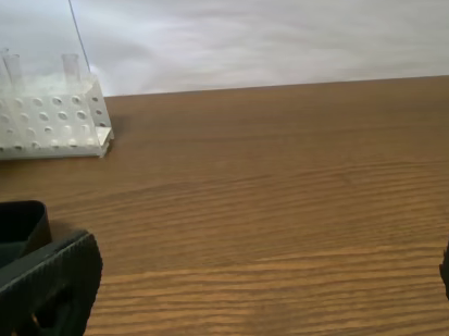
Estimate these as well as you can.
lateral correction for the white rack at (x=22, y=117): left
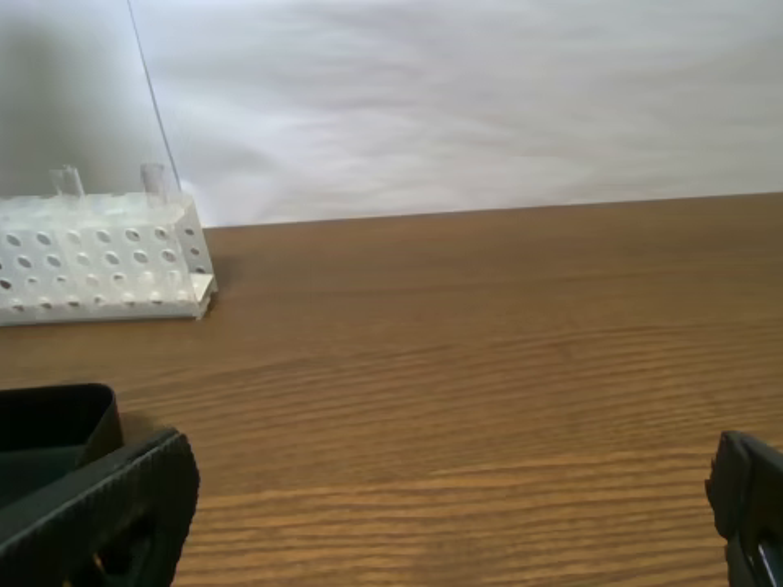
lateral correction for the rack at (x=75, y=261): left
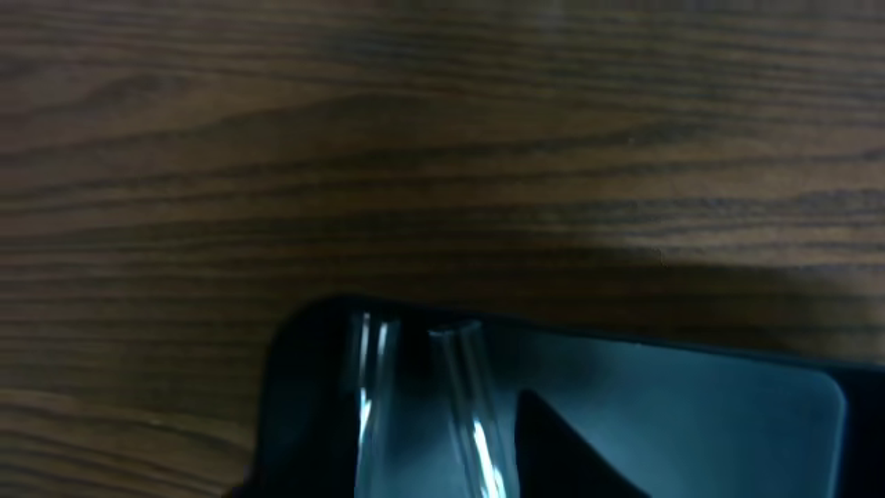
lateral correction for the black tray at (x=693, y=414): right
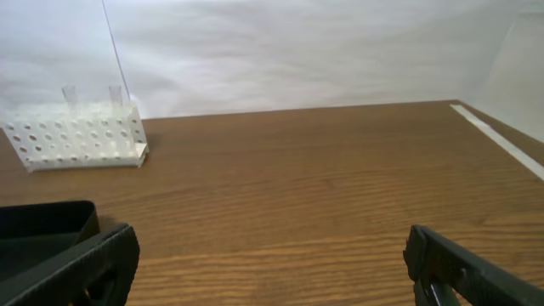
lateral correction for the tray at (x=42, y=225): left
